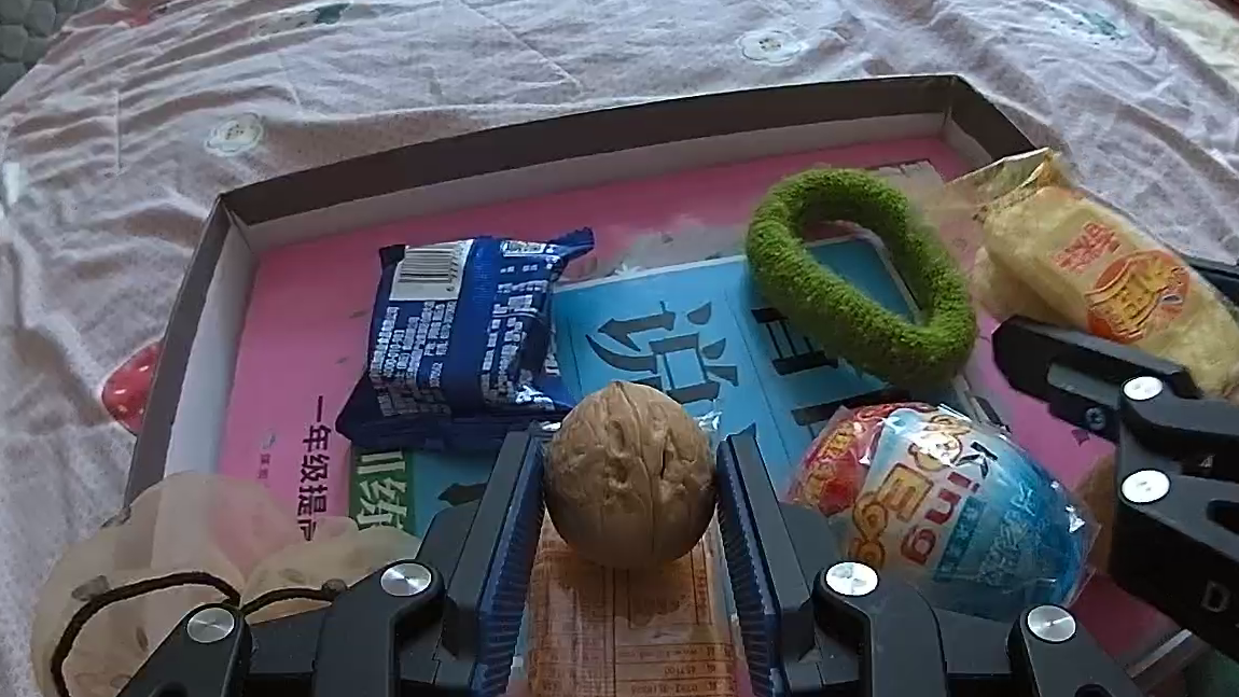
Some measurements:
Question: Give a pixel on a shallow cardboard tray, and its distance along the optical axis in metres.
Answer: x=237, y=232, 0.222 m

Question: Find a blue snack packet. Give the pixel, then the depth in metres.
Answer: x=463, y=340, 0.175 m

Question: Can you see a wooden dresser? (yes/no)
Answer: no

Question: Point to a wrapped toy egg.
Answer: x=948, y=512

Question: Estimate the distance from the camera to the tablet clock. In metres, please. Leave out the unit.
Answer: tablet clock not visible

